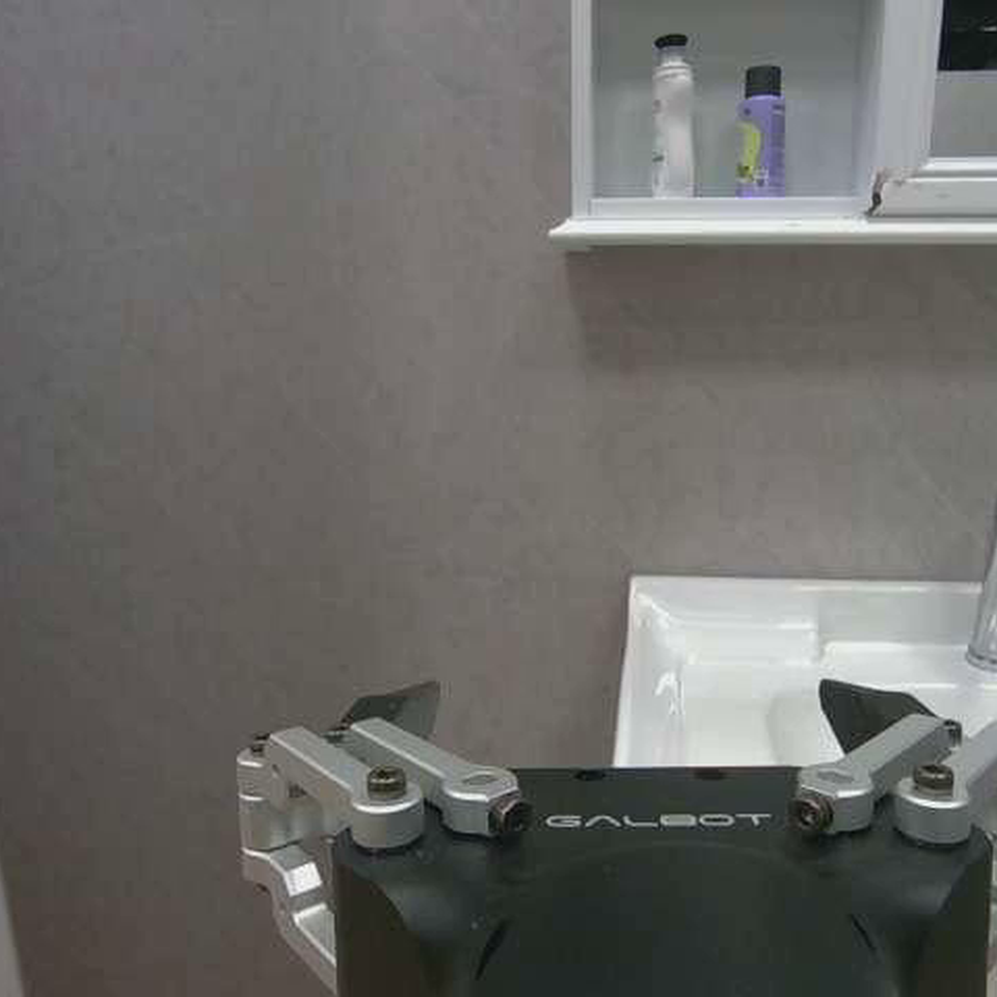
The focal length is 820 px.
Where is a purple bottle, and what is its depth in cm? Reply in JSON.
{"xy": [763, 109], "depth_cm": 76.9}
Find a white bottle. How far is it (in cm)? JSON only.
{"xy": [676, 88], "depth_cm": 76.6}
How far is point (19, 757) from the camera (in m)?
1.105
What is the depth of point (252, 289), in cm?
92.1
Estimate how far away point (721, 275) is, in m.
0.876
